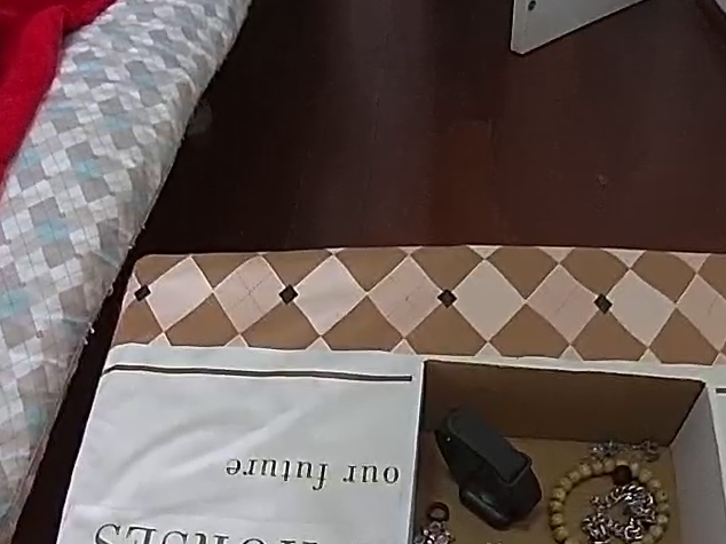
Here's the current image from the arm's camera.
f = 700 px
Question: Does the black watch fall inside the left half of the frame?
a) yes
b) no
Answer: b

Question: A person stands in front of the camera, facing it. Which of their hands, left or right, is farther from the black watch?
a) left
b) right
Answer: b

